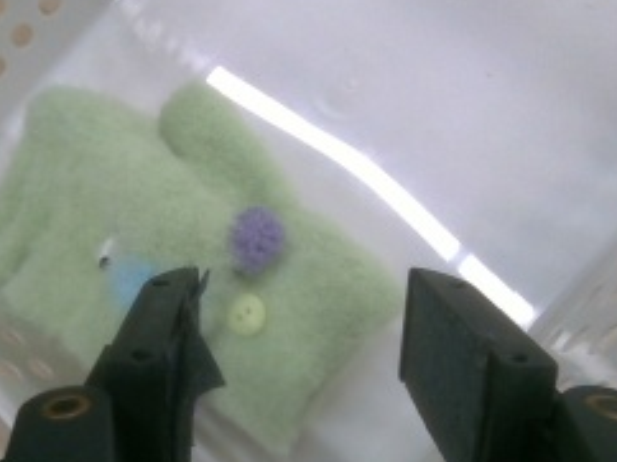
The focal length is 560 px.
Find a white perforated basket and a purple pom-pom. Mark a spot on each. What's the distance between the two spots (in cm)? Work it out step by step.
White perforated basket: pixel (529, 121), depth ~ 18.1 cm
Purple pom-pom: pixel (258, 233), depth ~ 16.4 cm
Offset across the image ~ 9.7 cm
Depth offset = 18.1 - 16.4 = 1.7 cm
Straight-line distance = sqrt(offset across the image**2 + depth offset**2) = sqrt(9.7**2 + 1.7**2) = 9.8 cm
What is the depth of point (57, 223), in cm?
17.8
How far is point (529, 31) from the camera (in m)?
0.185
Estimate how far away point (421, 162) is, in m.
0.187
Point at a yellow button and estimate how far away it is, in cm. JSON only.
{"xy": [246, 317], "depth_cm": 16.2}
